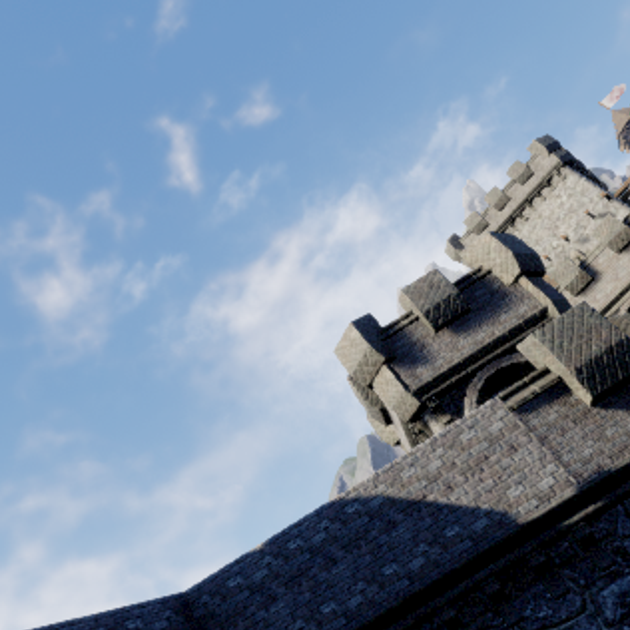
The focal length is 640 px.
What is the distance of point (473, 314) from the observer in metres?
20.9

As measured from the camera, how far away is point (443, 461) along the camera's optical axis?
46.3ft

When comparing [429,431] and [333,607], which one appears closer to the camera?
[333,607]

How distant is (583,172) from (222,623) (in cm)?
5148

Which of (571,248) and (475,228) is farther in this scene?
(475,228)

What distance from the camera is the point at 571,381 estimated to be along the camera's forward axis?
46.3ft

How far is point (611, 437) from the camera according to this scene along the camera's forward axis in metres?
13.6

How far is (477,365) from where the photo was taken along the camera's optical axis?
19940 mm

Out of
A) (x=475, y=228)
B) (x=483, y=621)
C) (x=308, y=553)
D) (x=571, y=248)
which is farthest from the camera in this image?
(x=475, y=228)

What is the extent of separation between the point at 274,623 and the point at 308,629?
740 mm

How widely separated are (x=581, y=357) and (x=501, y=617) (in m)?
5.43

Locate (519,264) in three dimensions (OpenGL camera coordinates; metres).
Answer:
(6.14, 1.48, -20.92)

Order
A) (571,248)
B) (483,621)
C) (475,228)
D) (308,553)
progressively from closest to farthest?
(483,621)
(308,553)
(571,248)
(475,228)

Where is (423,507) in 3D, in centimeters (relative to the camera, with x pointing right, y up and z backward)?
(219, -408, -1365)

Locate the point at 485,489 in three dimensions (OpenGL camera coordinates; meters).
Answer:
(3.40, -3.63, -13.55)

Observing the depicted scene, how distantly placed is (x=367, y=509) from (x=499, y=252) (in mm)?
10740

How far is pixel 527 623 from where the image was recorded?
12445 mm

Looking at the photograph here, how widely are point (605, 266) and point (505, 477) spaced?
27040 mm

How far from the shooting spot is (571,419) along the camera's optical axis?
1399 centimetres

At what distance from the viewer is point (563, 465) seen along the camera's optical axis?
13.5 m

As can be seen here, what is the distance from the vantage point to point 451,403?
1994 centimetres

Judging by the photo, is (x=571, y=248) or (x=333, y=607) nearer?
(x=333, y=607)

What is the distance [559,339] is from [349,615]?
284 inches
